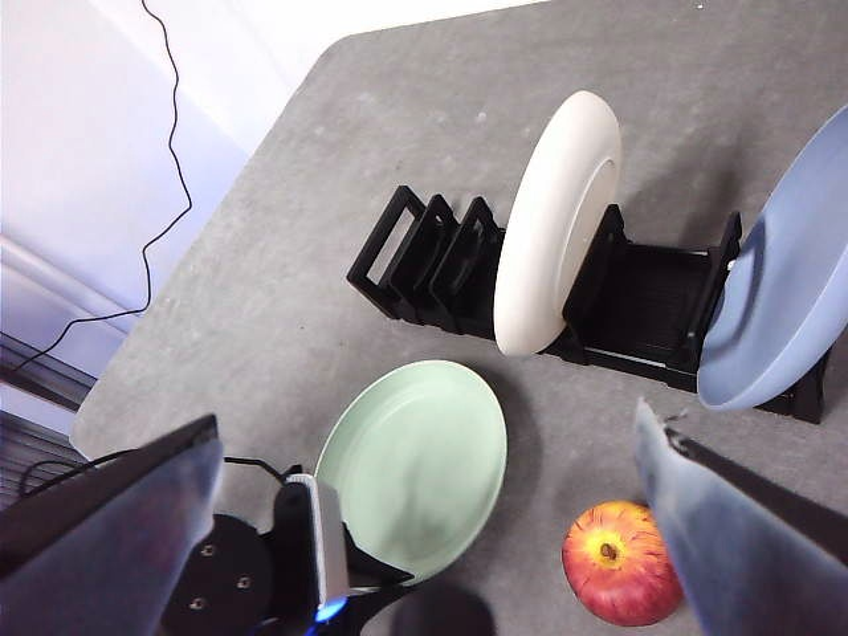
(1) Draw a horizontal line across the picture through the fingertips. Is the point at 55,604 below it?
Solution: Yes.
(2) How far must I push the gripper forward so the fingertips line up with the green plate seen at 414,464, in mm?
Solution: Close to 332 mm.
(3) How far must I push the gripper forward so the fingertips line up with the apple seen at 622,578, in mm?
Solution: Close to 152 mm.
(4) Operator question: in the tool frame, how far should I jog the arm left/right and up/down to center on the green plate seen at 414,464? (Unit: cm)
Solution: Go 2 cm to the left and 24 cm down.
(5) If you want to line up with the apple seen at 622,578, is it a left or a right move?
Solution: It's right for the apple seen at 622,578.
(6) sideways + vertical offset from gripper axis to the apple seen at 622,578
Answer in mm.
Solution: The in-plane displacement from the gripper axis to the apple seen at 622,578 amounts to 109 mm to the right and 194 mm down.
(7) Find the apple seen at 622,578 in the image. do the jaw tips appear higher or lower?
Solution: The jaw tips are higher in the image.
